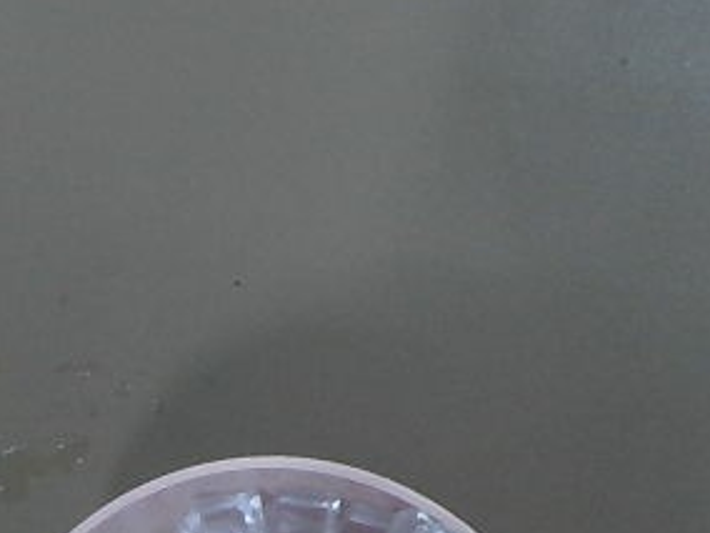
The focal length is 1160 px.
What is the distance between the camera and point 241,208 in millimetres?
470

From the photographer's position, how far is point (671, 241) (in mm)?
417

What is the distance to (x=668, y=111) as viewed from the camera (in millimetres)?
424

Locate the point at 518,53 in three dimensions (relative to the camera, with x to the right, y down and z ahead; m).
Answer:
(0.063, -0.083, 0.445)

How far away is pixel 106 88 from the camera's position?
49.6 centimetres

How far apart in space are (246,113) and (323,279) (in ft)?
0.25

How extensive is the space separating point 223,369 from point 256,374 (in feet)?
0.04

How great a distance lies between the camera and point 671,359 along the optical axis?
16.22 inches

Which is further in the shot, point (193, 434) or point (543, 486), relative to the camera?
point (193, 434)

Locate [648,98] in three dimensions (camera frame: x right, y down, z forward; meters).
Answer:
(0.111, -0.064, 0.427)

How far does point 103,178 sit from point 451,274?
152mm

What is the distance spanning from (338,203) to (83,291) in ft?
0.37

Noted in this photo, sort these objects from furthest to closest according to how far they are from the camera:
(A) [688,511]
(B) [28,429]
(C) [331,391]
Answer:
(B) [28,429]
(C) [331,391]
(A) [688,511]

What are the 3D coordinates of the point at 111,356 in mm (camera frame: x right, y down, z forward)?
(-96, 36, 479)

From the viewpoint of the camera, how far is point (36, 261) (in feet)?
1.62

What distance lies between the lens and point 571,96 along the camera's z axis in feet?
1.43

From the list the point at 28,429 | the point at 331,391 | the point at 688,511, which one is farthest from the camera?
the point at 28,429

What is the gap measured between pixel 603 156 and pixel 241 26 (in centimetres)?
15.9

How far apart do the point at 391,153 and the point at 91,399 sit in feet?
0.51

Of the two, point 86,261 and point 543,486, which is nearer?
point 543,486

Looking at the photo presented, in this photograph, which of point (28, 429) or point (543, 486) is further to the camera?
point (28, 429)

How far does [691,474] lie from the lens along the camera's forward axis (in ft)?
1.33

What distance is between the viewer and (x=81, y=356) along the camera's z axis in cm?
48.3
